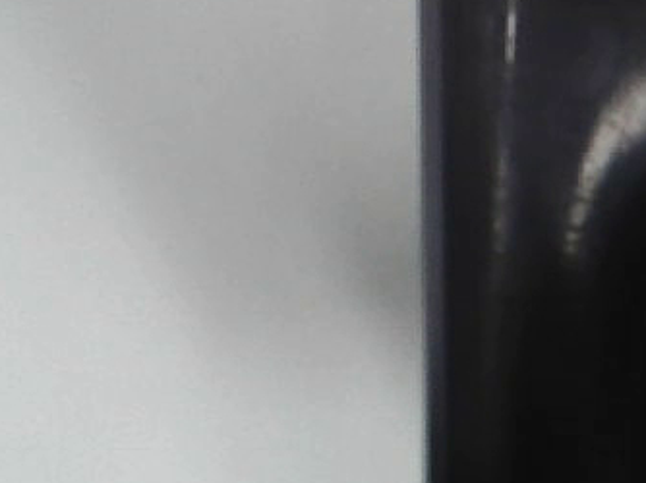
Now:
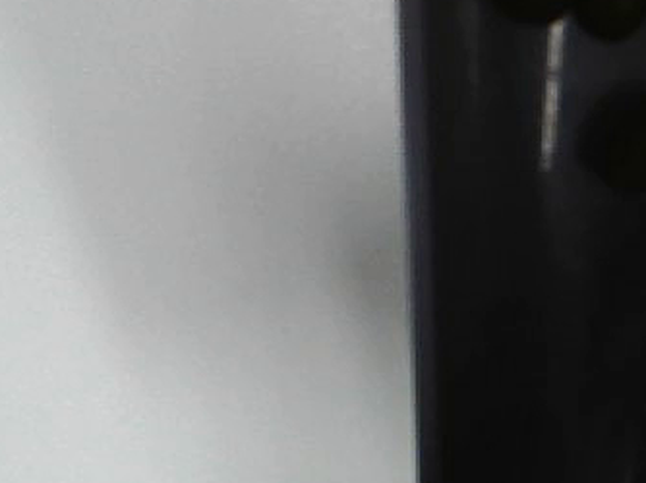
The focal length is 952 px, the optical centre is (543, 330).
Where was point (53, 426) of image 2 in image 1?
out of view
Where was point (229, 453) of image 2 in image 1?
out of view
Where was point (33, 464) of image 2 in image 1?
out of view
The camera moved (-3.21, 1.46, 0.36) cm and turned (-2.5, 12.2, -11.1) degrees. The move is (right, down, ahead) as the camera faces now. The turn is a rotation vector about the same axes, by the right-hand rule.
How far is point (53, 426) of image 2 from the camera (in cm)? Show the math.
In image 1: out of view, so can't triangulate
Estimated depth: about 17.1 cm
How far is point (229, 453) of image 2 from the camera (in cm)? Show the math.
In image 1: out of view, so can't triangulate
Estimated depth: about 17.5 cm
